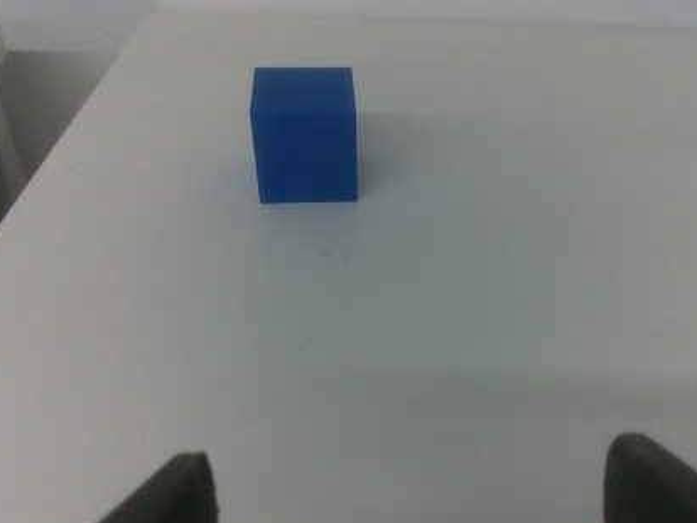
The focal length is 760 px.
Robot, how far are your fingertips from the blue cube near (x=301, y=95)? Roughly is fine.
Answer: 0.29 m.
